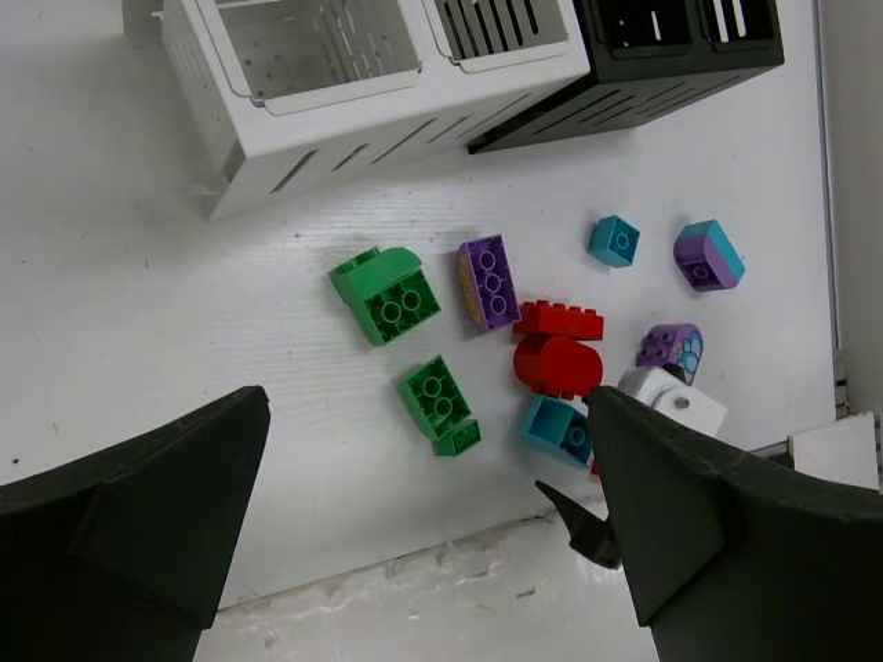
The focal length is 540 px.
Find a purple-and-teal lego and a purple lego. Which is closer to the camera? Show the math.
Purple-and-teal lego: pixel (709, 262), depth ~ 48.2 cm
Purple lego: pixel (483, 265), depth ~ 38.6 cm
Comparison: 38.6 < 48.2
Answer: purple lego
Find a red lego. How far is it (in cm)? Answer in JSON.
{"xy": [544, 317], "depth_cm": 38.8}
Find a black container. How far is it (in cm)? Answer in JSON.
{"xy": [660, 54], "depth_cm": 30.4}
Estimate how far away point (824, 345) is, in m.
0.640
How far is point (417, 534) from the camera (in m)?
0.370
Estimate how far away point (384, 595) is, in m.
0.355
